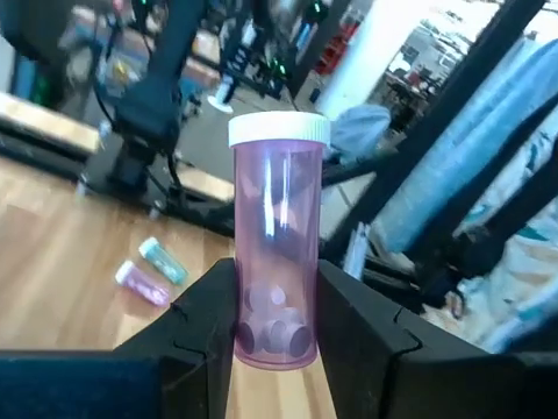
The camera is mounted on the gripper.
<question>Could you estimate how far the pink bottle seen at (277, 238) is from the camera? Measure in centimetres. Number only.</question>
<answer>9.5</answer>
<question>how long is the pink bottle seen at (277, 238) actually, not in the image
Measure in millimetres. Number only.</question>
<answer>64</answer>
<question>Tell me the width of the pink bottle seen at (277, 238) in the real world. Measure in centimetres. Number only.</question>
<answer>2.2</answer>
